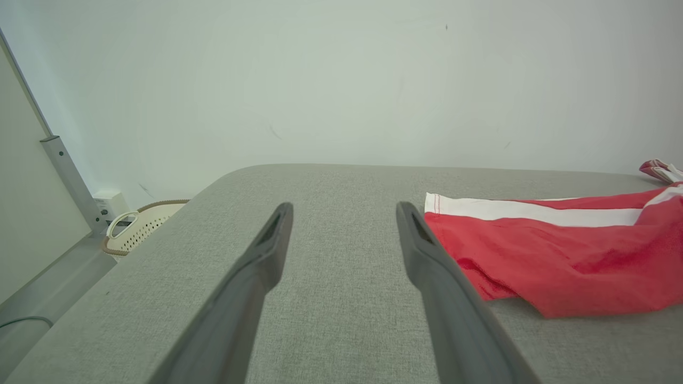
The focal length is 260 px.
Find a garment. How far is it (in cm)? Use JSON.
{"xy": [561, 256], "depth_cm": 20.9}
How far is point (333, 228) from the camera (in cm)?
30.3
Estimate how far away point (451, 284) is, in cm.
6.8
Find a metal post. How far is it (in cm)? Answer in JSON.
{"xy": [69, 182], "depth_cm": 69.2}
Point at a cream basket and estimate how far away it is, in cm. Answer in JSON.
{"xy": [133, 231], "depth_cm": 71.4}
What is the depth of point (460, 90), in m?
0.545
